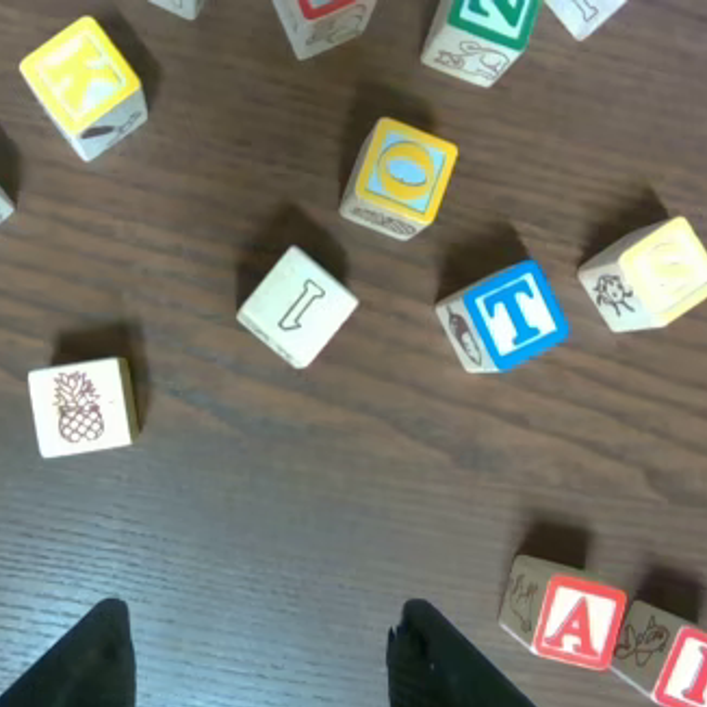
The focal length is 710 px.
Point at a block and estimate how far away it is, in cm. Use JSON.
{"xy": [81, 76], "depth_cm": 23.3}
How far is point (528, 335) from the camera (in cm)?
24.5
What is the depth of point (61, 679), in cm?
7.2
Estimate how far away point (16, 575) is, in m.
0.264
